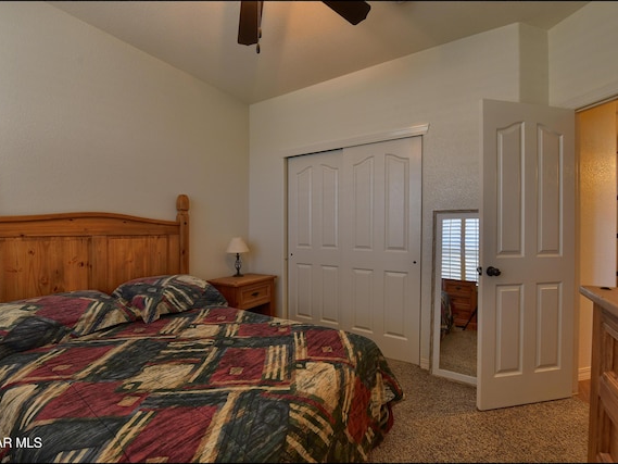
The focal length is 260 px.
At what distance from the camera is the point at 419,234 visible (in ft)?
6.99

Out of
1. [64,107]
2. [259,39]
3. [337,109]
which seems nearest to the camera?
[259,39]

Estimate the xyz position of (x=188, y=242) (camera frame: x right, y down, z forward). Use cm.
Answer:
(-107, 10, 237)

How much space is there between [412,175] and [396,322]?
1259mm

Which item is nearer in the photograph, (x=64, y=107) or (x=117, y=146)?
(x=64, y=107)

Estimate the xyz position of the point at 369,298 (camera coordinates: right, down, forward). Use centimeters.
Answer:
(56, 61, 241)

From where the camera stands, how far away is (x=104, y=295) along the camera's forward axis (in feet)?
5.27

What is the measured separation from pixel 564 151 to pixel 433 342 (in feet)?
5.41

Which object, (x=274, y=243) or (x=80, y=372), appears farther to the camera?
(x=274, y=243)

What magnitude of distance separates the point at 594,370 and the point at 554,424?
0.26 metres

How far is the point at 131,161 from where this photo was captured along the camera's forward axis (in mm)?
1868

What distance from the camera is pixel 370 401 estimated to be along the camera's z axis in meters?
1.18

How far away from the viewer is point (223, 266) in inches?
109

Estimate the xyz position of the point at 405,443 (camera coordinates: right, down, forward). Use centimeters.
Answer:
(32, 70, 86)

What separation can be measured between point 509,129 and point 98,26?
1817mm

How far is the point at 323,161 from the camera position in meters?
2.67

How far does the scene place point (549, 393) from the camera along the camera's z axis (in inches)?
44.8

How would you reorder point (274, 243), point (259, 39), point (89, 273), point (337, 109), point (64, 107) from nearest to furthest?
point (259, 39)
point (64, 107)
point (89, 273)
point (337, 109)
point (274, 243)

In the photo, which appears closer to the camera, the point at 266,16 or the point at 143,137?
the point at 266,16

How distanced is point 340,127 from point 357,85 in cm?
38

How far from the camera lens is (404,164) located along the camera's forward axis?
2.20 metres

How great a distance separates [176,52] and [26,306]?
1.49m

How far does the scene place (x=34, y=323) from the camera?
1239mm
